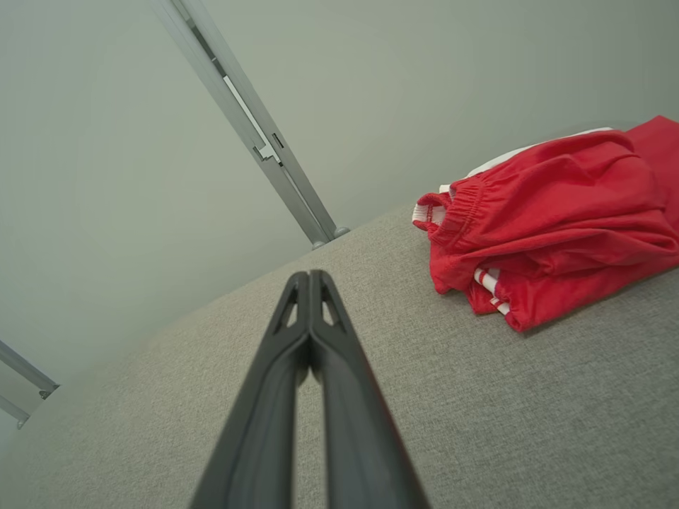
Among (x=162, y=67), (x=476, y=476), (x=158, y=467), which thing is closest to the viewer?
(x=476, y=476)

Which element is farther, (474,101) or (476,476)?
(474,101)

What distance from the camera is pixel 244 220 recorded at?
0.612 meters

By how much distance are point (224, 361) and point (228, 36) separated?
1.445ft

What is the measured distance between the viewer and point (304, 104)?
20.85 inches

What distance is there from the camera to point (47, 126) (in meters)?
0.494

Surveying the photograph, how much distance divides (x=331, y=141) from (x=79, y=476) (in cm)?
54.0

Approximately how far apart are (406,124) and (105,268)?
2.011 ft

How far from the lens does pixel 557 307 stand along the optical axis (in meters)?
0.227

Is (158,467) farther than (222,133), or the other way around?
(222,133)

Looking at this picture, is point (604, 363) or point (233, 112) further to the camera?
point (233, 112)

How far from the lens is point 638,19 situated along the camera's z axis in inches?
20.43

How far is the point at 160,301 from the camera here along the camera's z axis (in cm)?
67.9

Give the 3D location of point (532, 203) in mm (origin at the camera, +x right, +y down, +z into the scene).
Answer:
(123, -33, 237)

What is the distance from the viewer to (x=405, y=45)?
0.518m

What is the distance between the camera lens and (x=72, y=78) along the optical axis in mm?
466

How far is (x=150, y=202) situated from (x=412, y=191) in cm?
46.3

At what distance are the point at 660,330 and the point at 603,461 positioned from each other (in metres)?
0.081

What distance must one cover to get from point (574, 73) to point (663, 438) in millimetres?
575

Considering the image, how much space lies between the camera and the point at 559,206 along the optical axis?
0.226 m

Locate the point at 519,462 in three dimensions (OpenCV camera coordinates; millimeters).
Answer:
(90, 104, 182)

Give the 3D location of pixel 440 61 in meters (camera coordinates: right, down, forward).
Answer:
(0.151, -0.290, 0.535)

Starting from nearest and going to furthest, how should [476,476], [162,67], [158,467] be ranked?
[476,476] < [158,467] < [162,67]
